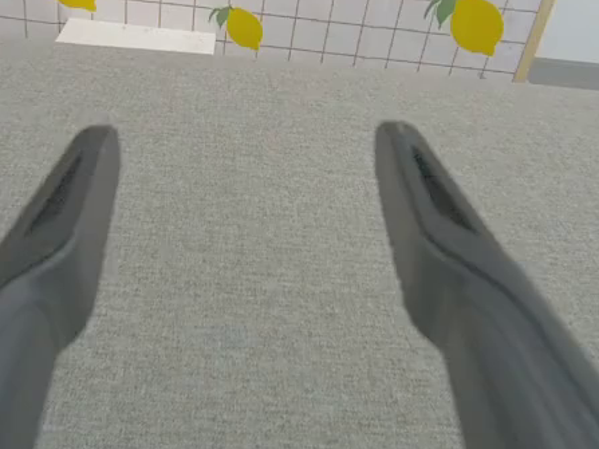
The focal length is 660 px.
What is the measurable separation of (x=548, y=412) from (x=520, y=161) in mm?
318

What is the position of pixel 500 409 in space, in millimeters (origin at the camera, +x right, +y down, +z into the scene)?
(20, 19, 74)

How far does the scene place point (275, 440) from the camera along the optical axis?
22.2 cm

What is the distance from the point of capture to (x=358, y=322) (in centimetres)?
26.2

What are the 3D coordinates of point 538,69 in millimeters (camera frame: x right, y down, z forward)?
(424, -280, 1186)

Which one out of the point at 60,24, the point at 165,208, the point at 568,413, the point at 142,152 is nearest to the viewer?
the point at 568,413

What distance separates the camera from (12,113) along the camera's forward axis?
1.085 feet

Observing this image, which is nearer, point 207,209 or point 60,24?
point 207,209

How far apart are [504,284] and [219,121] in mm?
288

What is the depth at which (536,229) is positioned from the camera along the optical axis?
322 millimetres

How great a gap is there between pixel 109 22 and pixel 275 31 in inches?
9.66

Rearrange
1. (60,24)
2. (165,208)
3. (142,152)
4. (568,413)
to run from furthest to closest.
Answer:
1. (60,24)
2. (142,152)
3. (165,208)
4. (568,413)

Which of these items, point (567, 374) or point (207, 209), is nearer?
point (567, 374)

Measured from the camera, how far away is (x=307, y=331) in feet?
0.835

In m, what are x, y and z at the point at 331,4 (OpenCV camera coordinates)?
(0.047, -0.314, 0.908)

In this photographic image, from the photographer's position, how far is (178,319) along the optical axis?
24.8 centimetres

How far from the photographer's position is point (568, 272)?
304 mm

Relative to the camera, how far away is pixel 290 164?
33.2 cm

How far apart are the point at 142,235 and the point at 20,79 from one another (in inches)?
6.10

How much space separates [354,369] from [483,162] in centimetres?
16.3

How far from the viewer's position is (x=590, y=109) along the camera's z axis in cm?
44.4

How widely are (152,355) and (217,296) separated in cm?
3.6
